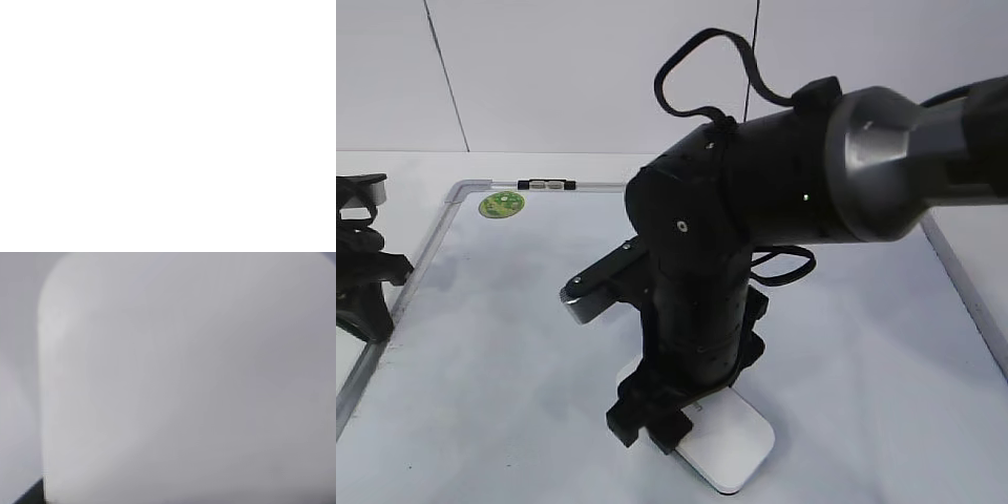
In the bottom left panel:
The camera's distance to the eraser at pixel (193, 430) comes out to 96 millimetres.
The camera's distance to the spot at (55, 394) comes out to 97 millimetres.
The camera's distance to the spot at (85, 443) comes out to 98 millimetres.
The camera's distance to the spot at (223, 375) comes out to 94 millimetres.
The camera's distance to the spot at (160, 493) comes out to 98 millimetres.
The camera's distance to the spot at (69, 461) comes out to 99 millimetres.
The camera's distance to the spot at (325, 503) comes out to 97 millimetres.
